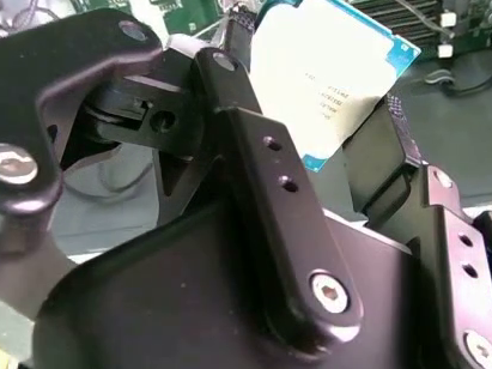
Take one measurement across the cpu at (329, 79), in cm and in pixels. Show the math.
Actual span: about 4.1 cm
Edges: (257, 19), (369, 113)
Span in the image = sqrt((369 - 257)^2 + (113 - 19)^2) = 146 px
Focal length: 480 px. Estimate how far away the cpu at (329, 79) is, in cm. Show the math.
Depth = focal length * actual span / span in the image = 480 * 4.1 / 146 = 13.5 cm
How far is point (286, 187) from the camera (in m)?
0.077
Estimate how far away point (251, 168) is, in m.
0.073
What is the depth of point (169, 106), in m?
0.099
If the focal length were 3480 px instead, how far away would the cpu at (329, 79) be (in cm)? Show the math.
Depth = focal length * actual span / span in the image = 3480 * 4.1 / 146 = 97.7 cm
